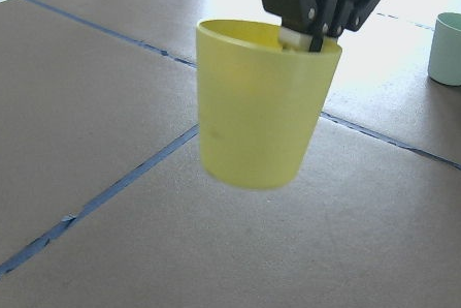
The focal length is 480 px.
[request] real length of the cup near 261,90? Roughly is fine.
[reply] 100 mm.
[request] Grasp planning: width of the cup near 261,90? Roughly is fine.
[reply] 71 mm.
[request] Estimate the distance from the camera to the cup near 261,90. Roughly is fine.
[reply] 251 mm.
